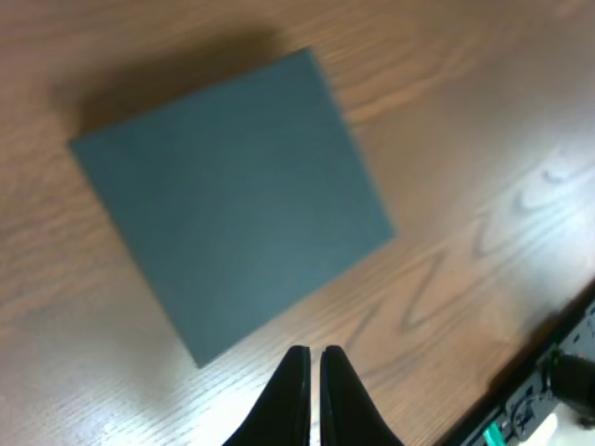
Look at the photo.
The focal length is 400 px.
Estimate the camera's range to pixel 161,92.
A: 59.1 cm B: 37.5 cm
B: 37.5 cm

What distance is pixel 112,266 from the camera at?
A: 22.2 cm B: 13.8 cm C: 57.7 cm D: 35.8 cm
D: 35.8 cm

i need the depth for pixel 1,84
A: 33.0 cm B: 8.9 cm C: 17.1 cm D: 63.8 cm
A: 33.0 cm

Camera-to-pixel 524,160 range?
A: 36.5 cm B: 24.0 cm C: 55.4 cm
C: 55.4 cm

